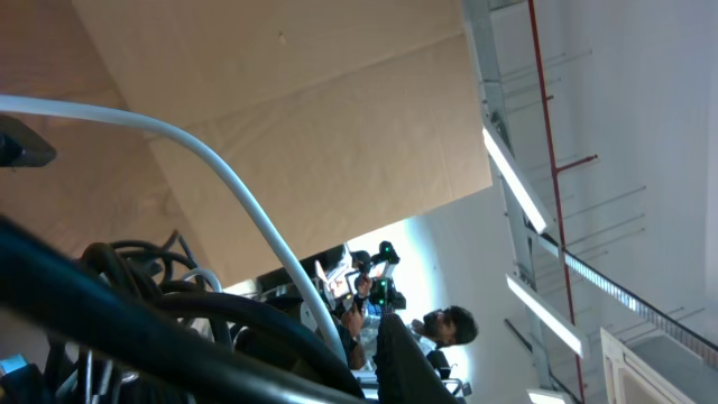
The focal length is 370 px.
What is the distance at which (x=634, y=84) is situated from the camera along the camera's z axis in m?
2.91

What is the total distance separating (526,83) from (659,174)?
132.8 centimetres

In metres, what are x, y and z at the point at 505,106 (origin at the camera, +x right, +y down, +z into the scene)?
(1.225, -0.823, 3.097)

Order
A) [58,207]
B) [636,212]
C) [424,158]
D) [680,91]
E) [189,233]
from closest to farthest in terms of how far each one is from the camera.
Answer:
[58,207] < [189,233] < [424,158] < [680,91] < [636,212]

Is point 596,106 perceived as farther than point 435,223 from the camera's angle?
No

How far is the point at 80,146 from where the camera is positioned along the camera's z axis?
22.95 inches

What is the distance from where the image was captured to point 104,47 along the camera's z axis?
2.424ft

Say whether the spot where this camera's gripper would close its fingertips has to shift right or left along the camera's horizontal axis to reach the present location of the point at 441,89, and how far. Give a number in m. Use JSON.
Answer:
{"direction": "right", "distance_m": 0.197}

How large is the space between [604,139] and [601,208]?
66.4cm

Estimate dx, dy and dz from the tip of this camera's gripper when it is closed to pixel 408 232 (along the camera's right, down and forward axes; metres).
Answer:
(0.501, 0.289, 3.788)

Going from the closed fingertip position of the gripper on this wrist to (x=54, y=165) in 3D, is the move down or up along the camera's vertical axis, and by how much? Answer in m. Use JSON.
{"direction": "up", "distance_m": 0.086}

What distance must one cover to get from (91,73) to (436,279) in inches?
151.43

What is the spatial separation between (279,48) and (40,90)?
1.416 ft

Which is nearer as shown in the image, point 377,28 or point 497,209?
point 377,28

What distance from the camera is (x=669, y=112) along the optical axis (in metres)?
2.74

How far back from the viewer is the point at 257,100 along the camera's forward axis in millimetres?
826

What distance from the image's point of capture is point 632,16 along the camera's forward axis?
275.3cm

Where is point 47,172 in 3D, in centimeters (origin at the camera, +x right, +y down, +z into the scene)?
(-43.4, -4.2, 49.7)

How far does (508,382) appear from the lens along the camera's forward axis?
15.708ft

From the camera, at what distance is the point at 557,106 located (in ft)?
10.26

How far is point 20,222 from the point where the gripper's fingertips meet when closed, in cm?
52.4

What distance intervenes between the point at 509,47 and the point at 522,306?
304.5 cm

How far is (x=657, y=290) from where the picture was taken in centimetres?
337.4

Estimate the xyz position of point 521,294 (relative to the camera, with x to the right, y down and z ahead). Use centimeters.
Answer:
(175.7, 101.6, 400.1)

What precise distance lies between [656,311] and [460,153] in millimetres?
2416

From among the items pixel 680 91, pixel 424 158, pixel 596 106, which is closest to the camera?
pixel 424 158

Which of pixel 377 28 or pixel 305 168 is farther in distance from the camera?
pixel 305 168
